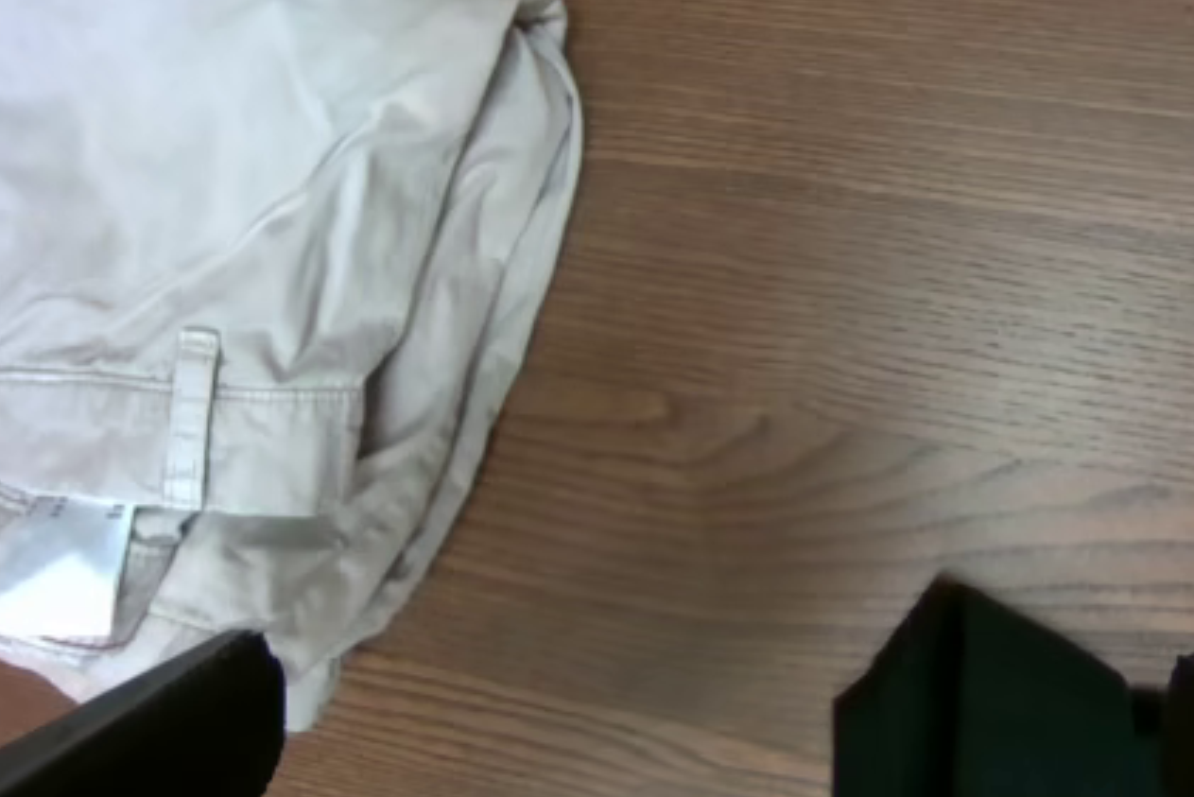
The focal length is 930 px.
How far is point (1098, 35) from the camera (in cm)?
34.0
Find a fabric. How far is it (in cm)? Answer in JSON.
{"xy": [199, 112], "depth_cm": 28.8}
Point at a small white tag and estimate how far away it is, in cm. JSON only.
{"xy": [66, 545], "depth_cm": 27.7}
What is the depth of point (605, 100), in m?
0.362
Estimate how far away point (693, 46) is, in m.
0.358
